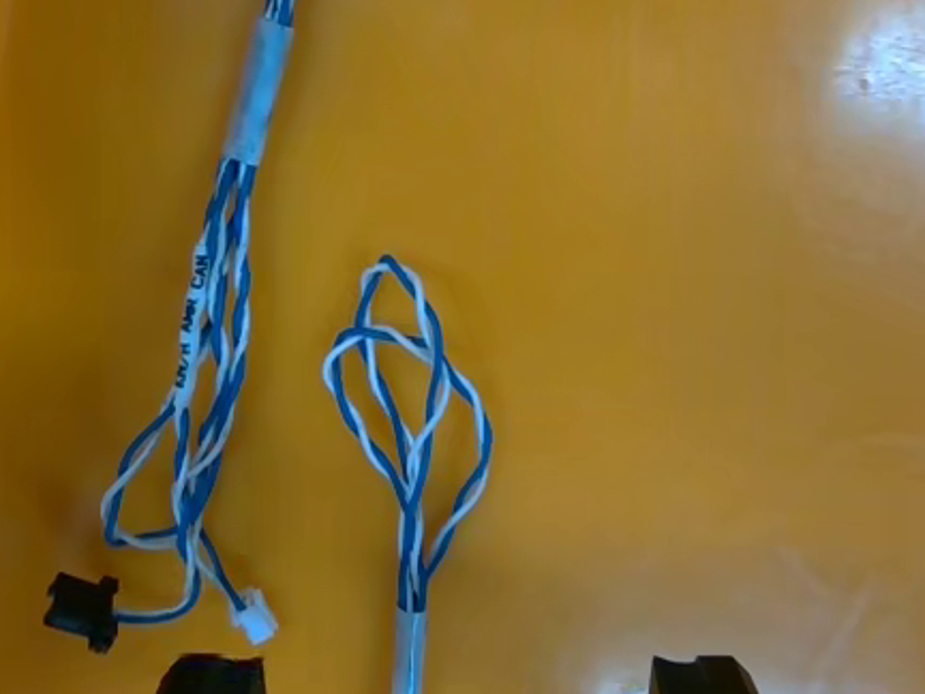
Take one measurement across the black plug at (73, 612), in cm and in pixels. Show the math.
Physical size ~ 1.0 cm
Edge pixels: (46, 610), (116, 616)
Size in the image = sqrt((116 - 46)**2 + (616 - 610)**2) = 70 px
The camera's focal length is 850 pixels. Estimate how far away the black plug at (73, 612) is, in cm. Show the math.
Depth = focal length * physical size / size in the image = 850 * 1.0 / 70 = 12.1 cm
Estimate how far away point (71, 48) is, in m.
0.118
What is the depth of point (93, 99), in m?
0.120
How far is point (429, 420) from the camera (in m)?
0.127
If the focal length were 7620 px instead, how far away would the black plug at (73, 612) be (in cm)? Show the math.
Depth = focal length * physical size / size in the image = 7620 * 1.0 / 70 = 108.9 cm
